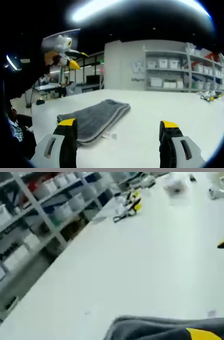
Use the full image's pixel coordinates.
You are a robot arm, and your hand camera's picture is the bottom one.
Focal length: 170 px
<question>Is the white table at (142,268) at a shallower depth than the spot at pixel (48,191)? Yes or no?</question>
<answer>yes</answer>
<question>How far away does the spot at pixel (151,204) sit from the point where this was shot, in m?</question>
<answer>~1.070 meters</answer>
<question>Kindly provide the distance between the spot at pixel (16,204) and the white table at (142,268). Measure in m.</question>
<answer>~2.917 meters</answer>
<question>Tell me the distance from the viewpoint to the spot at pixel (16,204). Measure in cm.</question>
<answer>~259.1 centimeters</answer>
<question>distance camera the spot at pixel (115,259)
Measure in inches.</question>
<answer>~28.8 inches</answer>
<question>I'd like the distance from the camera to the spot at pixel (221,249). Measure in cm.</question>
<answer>~43.6 centimeters</answer>
